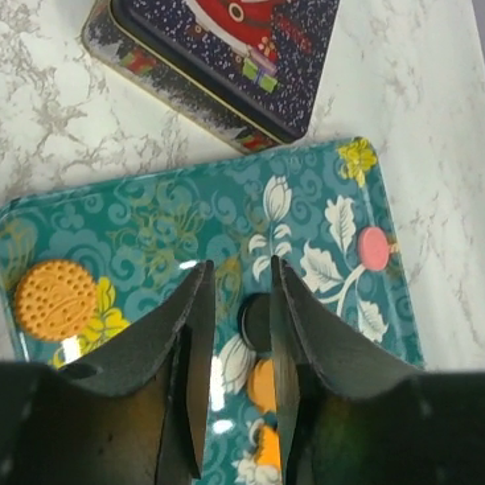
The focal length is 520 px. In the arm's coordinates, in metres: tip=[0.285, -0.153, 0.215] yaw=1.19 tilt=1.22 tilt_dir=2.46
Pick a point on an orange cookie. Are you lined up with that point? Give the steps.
Orange cookie: at (57, 292)
Where the gripper would land if it went straight down: (31, 301)
Offset right in the image: about 0.014 m
Offset up in the image: about 0.006 m
Image right, in the arm's axes = (cos(yaw), sin(yaw)) = (cos(1.19), sin(1.19)) = (0.372, 0.928)
Image up, in the arm's axes = (-sin(yaw), cos(yaw)) = (-0.928, 0.372)
Move = offset right * image right + offset up * image up = 0.014 * (0.372, 0.928) + 0.006 * (-0.928, 0.372) = (0.000, 0.015) m
New position = tip + move = (0.285, -0.153) + (0.000, 0.015) = (0.285, -0.138) m
Length of the move = sqrt(0.000^2 + 0.015^2) = 0.015 m
Lined up (within 0.02 m)? 0.015 < 0.02, so yes
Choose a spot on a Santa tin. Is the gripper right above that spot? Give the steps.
Santa tin: at (216, 8)
Where the gripper would land if it went straight down: (31, 301)
Offset right in the image: about 0.087 m
Offset up in the image: about 0.195 m
Image right, in the arm's axes = (cos(yaw), sin(yaw)) = (cos(1.19), sin(1.19)) = (0.372, 0.928)
Image up, in the arm's axes = (-sin(yaw), cos(yaw)) = (-0.928, 0.372)
Move = offset right * image right + offset up * image up = 0.087 * (0.372, 0.928) + 0.195 * (-0.928, 0.372) = (-0.149, 0.153) m
New position = tip + move = (0.285, -0.153) + (-0.149, 0.153) = (0.136, 0.000) m
Length of the move = sqrt((-0.149)^2 + 0.153^2) = 0.214 m
Lined up (within 0.02 m)? 0.214 >= 0.02, so no
